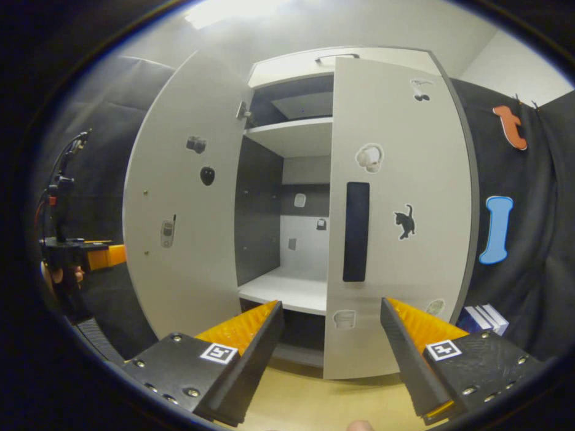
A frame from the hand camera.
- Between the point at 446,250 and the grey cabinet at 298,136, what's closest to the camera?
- the point at 446,250
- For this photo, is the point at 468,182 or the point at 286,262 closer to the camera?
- the point at 468,182
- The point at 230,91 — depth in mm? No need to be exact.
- 349mm
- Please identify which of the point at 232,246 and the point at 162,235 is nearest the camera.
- the point at 162,235
